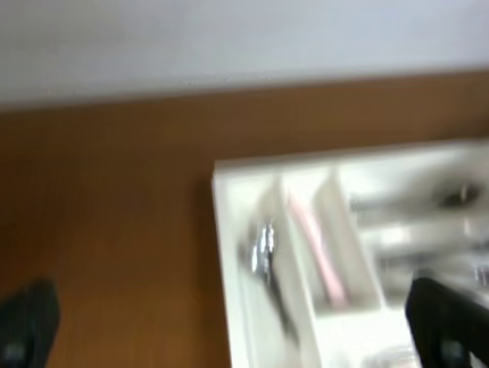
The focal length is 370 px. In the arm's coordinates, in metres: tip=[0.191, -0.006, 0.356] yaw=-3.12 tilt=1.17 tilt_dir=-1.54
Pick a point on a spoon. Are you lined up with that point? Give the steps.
Spoon: pixel (258, 252)
Going straight down, the gripper lands: below the image
Error right in the image ≈ 0.024 m
Error up in the image ≈ 0.194 m
Image right, in the arm's axes = (cos(yaw), sin(yaw)) = (cos(-3.12), sin(-3.12)) = (-1.000, -0.022)
Image up, in the arm's axes = (-sin(yaw), cos(yaw)) = (0.022, -1.000)
Move = error right · image right + error up · image up = 0.024 · (-1.000, -0.022) + 0.194 · (0.022, -1.000) = (-0.020, -0.195) m
New position = tip + move = (0.191, -0.006) + (-0.020, -0.195) = (0.171, -0.201) m
Distance to move = √((-0.020)² + (-0.195)²) = 0.196 m
Lined up (within 0.02 m)? 0.196 ≥ 0.02, so no
